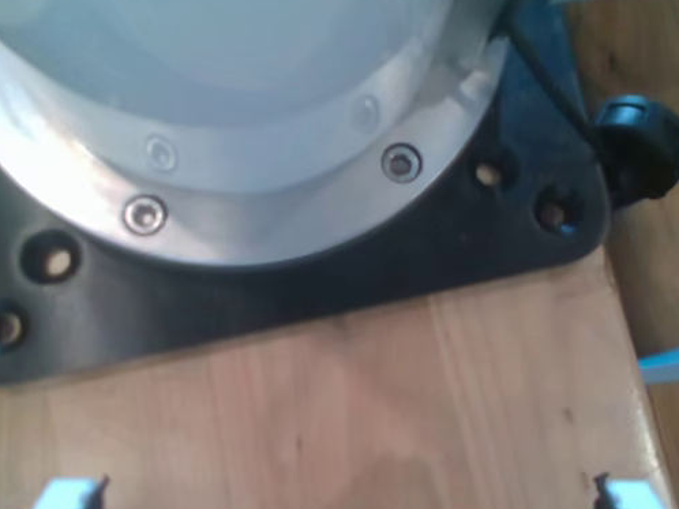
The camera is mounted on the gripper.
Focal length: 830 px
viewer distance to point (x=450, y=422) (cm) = 18.3
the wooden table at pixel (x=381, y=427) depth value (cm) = 18.2
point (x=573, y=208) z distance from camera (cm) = 18.8
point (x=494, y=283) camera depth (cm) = 18.8
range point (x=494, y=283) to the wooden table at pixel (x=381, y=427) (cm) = 4.1
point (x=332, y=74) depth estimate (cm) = 9.9
